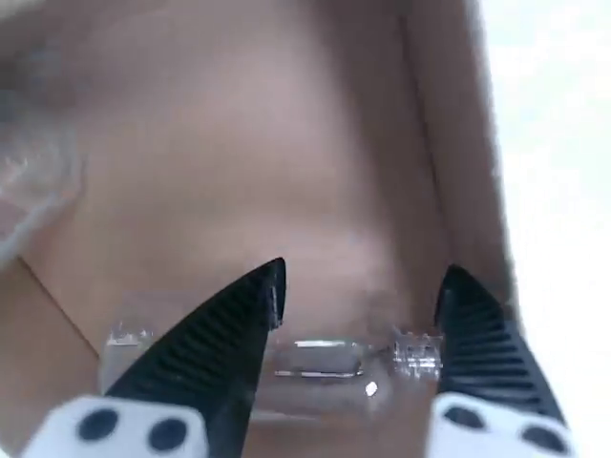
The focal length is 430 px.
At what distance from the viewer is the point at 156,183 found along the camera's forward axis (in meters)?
0.16

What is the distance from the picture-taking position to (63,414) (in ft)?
0.24

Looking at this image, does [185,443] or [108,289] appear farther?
[108,289]

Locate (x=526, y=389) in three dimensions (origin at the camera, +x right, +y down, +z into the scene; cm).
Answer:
(4.2, 3.2, 8.5)

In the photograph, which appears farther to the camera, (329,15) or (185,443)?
(329,15)

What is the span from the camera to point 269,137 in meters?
0.15

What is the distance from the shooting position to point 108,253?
169 mm

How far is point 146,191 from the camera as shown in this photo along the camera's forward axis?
0.16m

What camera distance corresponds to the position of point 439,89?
0.13 meters

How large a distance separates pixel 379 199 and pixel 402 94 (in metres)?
0.04

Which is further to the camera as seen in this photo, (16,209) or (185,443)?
(16,209)

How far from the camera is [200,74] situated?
139mm

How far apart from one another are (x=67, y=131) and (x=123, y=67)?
3.1cm

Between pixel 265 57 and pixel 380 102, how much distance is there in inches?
1.57

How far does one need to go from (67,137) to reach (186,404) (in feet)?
0.36

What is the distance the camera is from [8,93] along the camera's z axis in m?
0.14

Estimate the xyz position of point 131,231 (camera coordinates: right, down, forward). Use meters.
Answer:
(-0.070, 0.001, 0.164)

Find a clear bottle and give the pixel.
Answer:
(319, 357)
